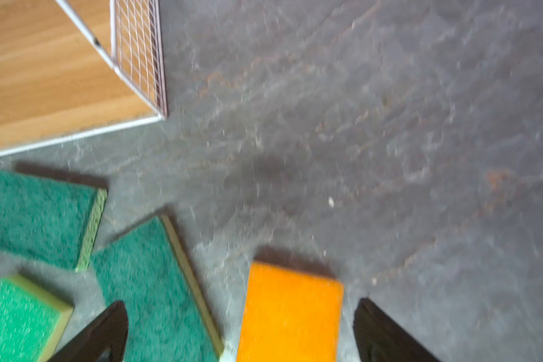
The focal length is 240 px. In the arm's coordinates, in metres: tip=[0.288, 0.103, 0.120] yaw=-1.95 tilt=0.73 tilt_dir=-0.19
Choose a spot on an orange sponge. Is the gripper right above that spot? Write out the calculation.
Orange sponge: pixel (292, 308)
Where the gripper would land: (255, 281)
Offset right in the picture ≈ 0.027 m
Offset up in the picture ≈ -0.018 m
Picture right, in the arm's axes = (cos(yaw), sin(yaw)) = (cos(-1.95), sin(-1.95)) = (-0.370, -0.929)
Picture up, in the arm's axes = (-sin(yaw), cos(yaw)) = (0.929, -0.370)
Move = offset right · picture right + offset up · picture up = 0.027 · (-0.370, -0.929) + (-0.018) · (0.929, -0.370) = (-0.027, -0.018) m
Goal = tip + move = (0.288, 0.103) + (-0.027, -0.018) = (0.261, 0.085) m
Length of the move = √((-0.027)² + (-0.018)²) = 0.032 m
Lined up (within 0.02 m)? 0.032 ≥ 0.02, so no
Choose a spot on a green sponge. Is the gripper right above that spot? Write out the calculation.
Green sponge: pixel (38, 217)
Where the gripper would land: (255, 281)
Offset right in the picture ≈ -0.194 m
Offset up in the picture ≈ 0.049 m
Picture right, in the arm's axes = (cos(yaw), sin(yaw)) = (cos(-1.95), sin(-1.95)) = (-0.370, -0.929)
Picture up, in the arm's axes = (-sin(yaw), cos(yaw)) = (0.929, -0.370)
Move = offset right · picture right + offset up · picture up = -0.194 · (-0.370, -0.929) + 0.049 · (0.929, -0.370) = (0.117, 0.162) m
Goal = tip + move = (0.288, 0.103) + (0.117, 0.162) = (0.405, 0.265) m
Length of the move = √(0.117² + 0.162²) = 0.200 m
Lined up (within 0.02 m)? 0.200 ≥ 0.02, so no
